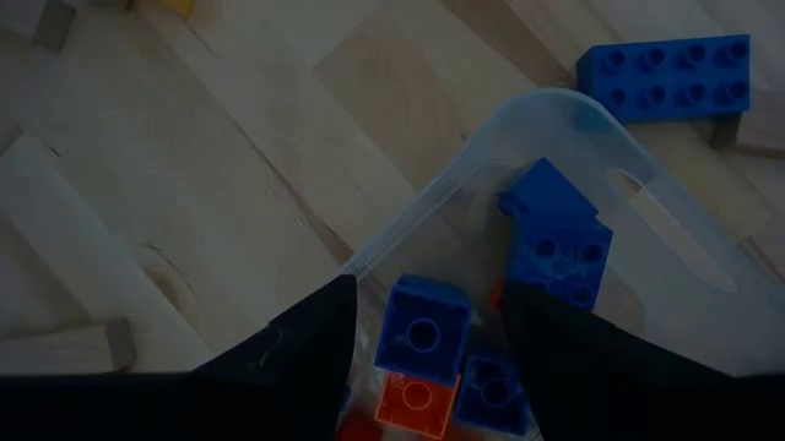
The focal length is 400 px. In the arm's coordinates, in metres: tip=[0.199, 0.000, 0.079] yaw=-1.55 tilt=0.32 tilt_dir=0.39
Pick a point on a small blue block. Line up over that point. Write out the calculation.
Small blue block: pixel (429, 306)
Spot straight below the gripper: (439, 249)
Offset right in the picture: about -0.003 m
Offset up in the picture: about -0.017 m
Picture right, in the arm's axes = (cos(yaw), sin(yaw)) = (cos(-1.55), sin(-1.55)) = (0.021, -1.000)
Picture up, in the arm's axes = (-sin(yaw), cos(yaw)) = (1.000, 0.021)
Move = offset right * picture right + offset up * picture up = -0.003 * (0.021, -1.000) + (-0.017) * (1.000, 0.021) = (-0.017, 0.003) m
Target = tip + move = (0.199, 0.000) + (-0.017, 0.003) = (0.182, 0.003) m
Length of the move = sqrt((-0.017)^2 + 0.003^2) = 0.017 m
Lined up before moving (within 0.02 m)? 0.017 < 0.02, so yes
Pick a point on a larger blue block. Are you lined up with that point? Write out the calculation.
Larger blue block: pixel (677, 79)
Spot straight below the gripper: (439, 249)
Offset right in the picture: about 0.102 m
Offset up in the picture: about 0.076 m
Picture right, in the arm's axes = (cos(yaw), sin(yaw)) = (cos(-1.55), sin(-1.55)) = (0.021, -1.000)
Picture up, in the arm's axes = (-sin(yaw), cos(yaw)) = (1.000, 0.021)
Move = offset right * picture right + offset up * picture up = 0.102 * (0.021, -1.000) + 0.076 * (1.000, 0.021) = (0.078, -0.100) m
Target = tip + move = (0.199, 0.000) + (0.078, -0.100) = (0.277, -0.100) m
Length of the move = sqrt(0.078^2 + (-0.100)^2) = 0.127 m
Lined up (within 0.02 m)? 0.127 >= 0.02, so no
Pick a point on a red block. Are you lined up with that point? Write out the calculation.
Red block: pixel (415, 403)
Spot straight below the gripper: (439, 249)
Offset right in the picture: about -0.010 m
Offset up in the picture: about -0.066 m
Picture right, in the arm's axes = (cos(yaw), sin(yaw)) = (cos(-1.55), sin(-1.55)) = (0.021, -1.000)
Picture up, in the arm's axes = (-sin(yaw), cos(yaw)) = (1.000, 0.021)
Move = offset right * picture right + offset up * picture up = -0.010 * (0.021, -1.000) + (-0.066) * (1.000, 0.021) = (-0.066, 0.009) m
Target = tip + move = (0.199, 0.000) + (-0.066, 0.009) = (0.133, 0.009) m
Length of the move = sqrt((-0.066)^2 + 0.009^2) = 0.067 m
Lined up (within 0.02 m)? 0.067 >= 0.02, so no
